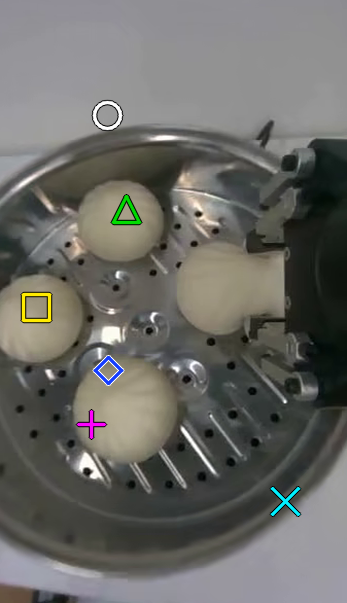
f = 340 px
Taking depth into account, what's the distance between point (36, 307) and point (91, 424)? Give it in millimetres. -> Just about 101 mm.
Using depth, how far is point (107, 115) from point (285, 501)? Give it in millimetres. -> It comes to 556 mm.
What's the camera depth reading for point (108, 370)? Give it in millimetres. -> 242 mm.
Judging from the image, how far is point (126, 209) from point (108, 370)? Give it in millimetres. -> 125 mm or so.
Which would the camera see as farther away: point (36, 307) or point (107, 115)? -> Point (107, 115).
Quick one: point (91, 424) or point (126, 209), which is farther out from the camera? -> Point (126, 209) is further away.
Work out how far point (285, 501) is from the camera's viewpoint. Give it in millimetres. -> Estimated at 174 mm.
